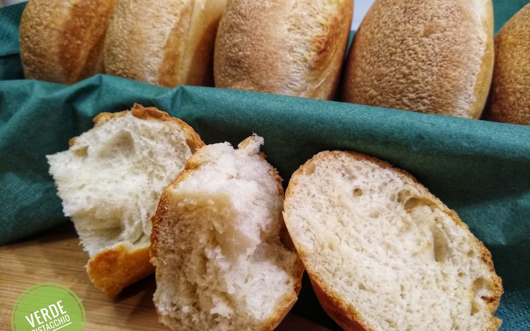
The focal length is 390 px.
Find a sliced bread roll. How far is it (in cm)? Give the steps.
Pixel: (387, 248)
Opposite edges: (291, 180), (497, 327)
Apparent size = √((497 − 291)² + (327 − 180)²) = 253 px
Actual size ≈ 9.5 cm
Distance from the camera = focal length × actual size / apparent size = 390 × 9.5 / 253 = 14.6 cm
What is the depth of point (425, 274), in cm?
14.5
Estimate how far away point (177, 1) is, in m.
0.191
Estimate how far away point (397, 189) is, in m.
0.156
